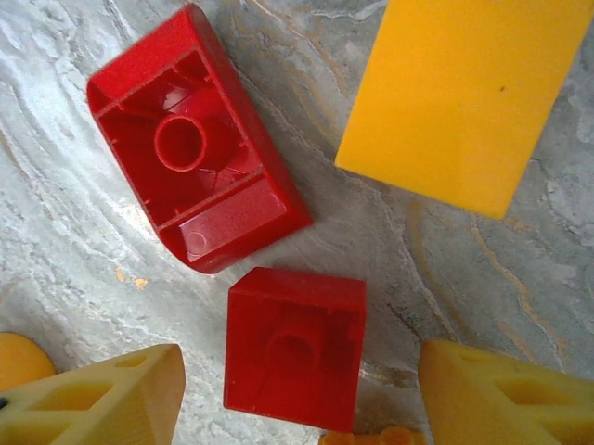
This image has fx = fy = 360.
Depth check: is the yellow lego seen at <464, 93> closer to or farther from the camera than the curved red lego seen at <196, 190> is? Answer closer or farther.

Closer.

Relative to the curved red lego seen at <196, 190>, tell me if the small red lego seen at <295, 348> is right or left in the image.

Right.

Would moving the yellow lego seen at <464, 93> left or right bring it to the horizontal centre of the image?

Left.

Looking at this image, is the small red lego seen at <295, 348> too wide for a gripper whose fingers open to 2 cm?

Yes.

Against the yellow lego seen at <464, 93>, is the curved red lego seen at <196, 190> down or up in the picture?

Down.

In the image, is the curved red lego seen at <196, 190> up or down from the small red lego seen at <295, 348>?

Up.

